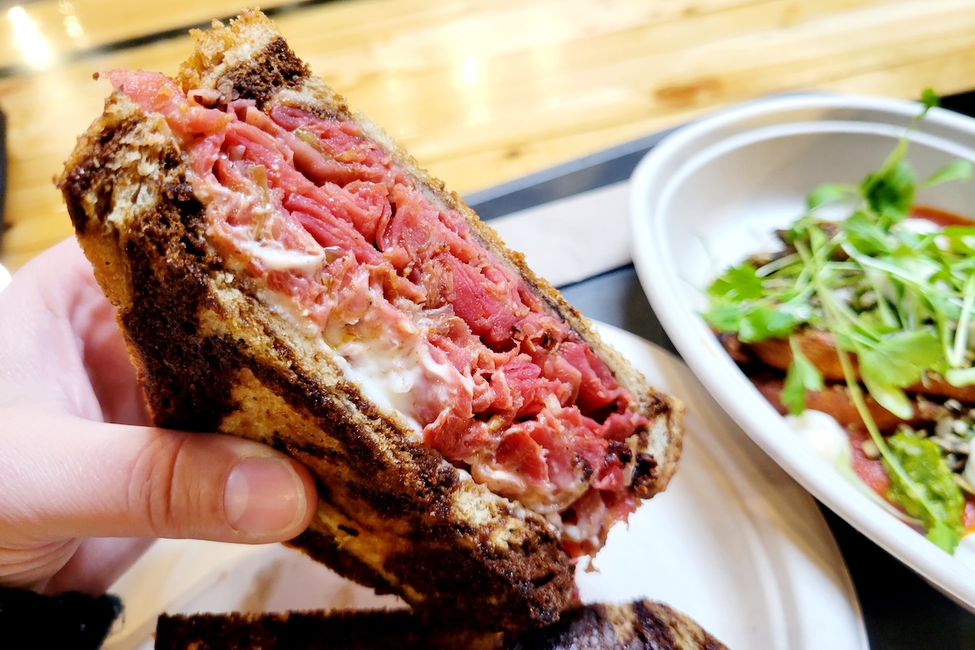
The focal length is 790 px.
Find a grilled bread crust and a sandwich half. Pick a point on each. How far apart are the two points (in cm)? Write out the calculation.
Grilled bread crust: at (301, 377), depth ≈ 12.8 cm
Sandwich half: at (360, 333), depth ≈ 13.8 cm
Offset in the image plane ≈ 1.1 cm
Depth offset = 13.8 - 12.8 = 1.0 cm
Straight-line distance = √(offset in the image plane² + depth offset²) = √(1.1² + 1.0²) = 1.5 cm
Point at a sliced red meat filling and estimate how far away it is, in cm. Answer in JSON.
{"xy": [413, 306], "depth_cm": 14.5}
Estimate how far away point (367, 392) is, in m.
0.14
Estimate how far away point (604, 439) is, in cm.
16.1
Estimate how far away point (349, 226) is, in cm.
14.1
